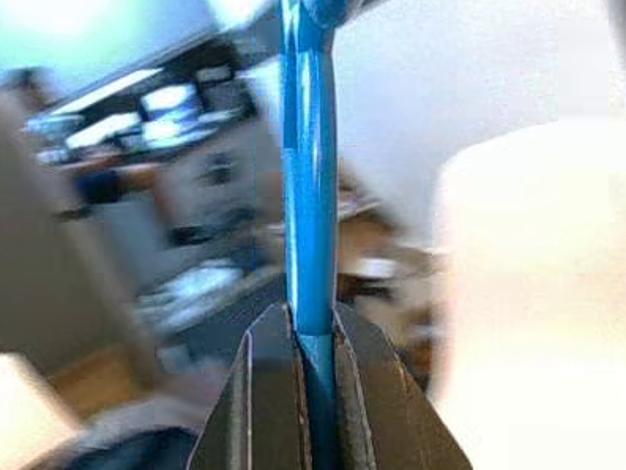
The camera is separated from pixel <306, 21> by 9.5 centimetres.
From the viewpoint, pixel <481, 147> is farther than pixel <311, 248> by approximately 79.3 centimetres.
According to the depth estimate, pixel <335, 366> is 8.7 centimetres from the camera.
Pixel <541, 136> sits 85.0 centimetres from the camera.
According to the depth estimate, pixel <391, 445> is 7.2 centimetres from the camera.
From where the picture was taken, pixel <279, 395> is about 7.7 centimetres away.
